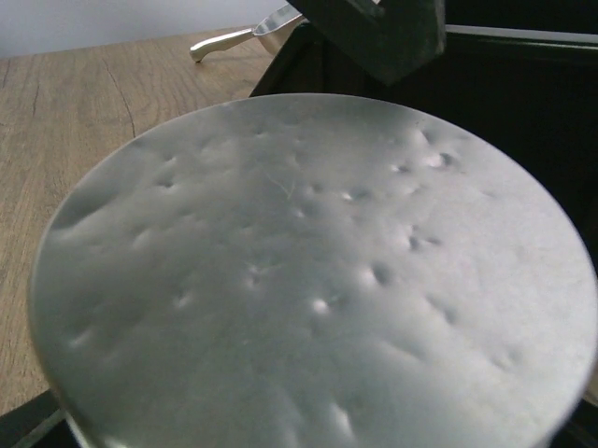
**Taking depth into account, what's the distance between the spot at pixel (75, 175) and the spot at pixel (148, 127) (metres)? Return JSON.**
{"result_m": 0.063}

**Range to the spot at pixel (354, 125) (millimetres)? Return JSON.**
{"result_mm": 78}

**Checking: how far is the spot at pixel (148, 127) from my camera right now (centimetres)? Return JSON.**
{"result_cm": 24.6}

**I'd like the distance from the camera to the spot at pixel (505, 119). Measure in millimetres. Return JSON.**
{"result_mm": 111}

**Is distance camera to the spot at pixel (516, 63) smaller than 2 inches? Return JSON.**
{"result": false}

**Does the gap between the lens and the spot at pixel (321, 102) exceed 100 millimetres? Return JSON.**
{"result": false}

